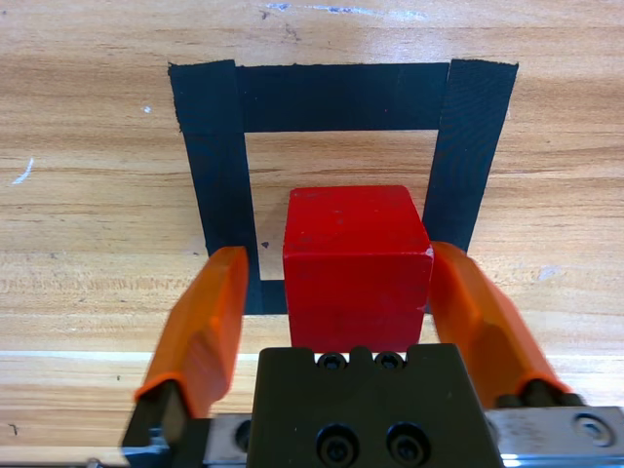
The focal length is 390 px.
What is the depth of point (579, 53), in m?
0.109
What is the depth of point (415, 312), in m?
0.112
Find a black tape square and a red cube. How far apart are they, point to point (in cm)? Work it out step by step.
Black tape square: pixel (335, 97), depth ≈ 11.7 cm
Red cube: pixel (358, 262), depth ≈ 10.2 cm
Difference in the image plane ≈ 5.0 cm
Depth difference = 11.7 − 10.2 = 1.5 cm
Total distance = √(difference in the image plane² + depth difference²) = √(5.0² + 1.5²) = 5.2 cm
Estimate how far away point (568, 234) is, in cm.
14.3
